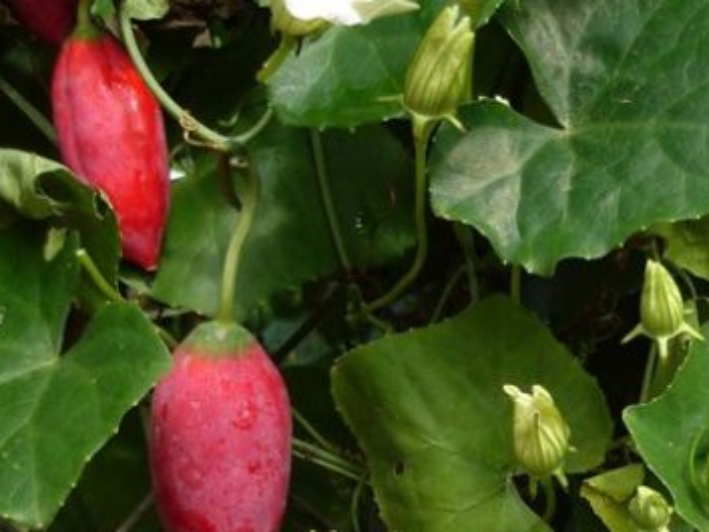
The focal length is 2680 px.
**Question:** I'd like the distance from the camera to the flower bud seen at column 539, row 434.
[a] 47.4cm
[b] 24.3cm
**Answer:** a

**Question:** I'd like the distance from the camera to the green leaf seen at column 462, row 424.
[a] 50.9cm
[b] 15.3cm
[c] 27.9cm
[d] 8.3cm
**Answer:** a

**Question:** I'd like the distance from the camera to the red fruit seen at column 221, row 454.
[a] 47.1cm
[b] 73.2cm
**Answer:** a

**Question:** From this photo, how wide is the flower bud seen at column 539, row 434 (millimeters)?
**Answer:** 10mm.

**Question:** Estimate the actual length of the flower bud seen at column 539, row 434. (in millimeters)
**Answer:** 20mm.

